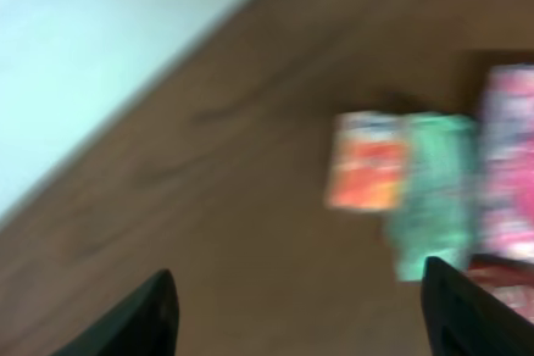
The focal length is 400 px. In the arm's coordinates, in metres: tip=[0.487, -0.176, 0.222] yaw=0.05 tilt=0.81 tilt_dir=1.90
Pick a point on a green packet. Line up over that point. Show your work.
Green packet: at (429, 229)
Going straight down, the gripper lands at: (373, 296)
Error right in the picture ≈ 0.042 m
Error up in the picture ≈ 0.041 m
Picture right, in the arm's axes = (cos(yaw), sin(yaw)) = (cos(0.05), sin(0.05)) = (0.999, 0.050)
Picture up, in the arm's axes = (-sin(yaw), cos(yaw)) = (-0.050, 0.999)
Move = error right × picture right + error up × picture up = 0.042 × (0.999, 0.050) + 0.041 × (-0.050, 0.999) = (0.040, 0.043) m
Goal = tip + move = (0.487, -0.176) + (0.040, 0.043) = (0.527, -0.133) m
Length of the move = √(0.040² + 0.043²) = 0.059 m
Lined up before the move (within 0.02 m)? 0.059 ≥ 0.02, so no
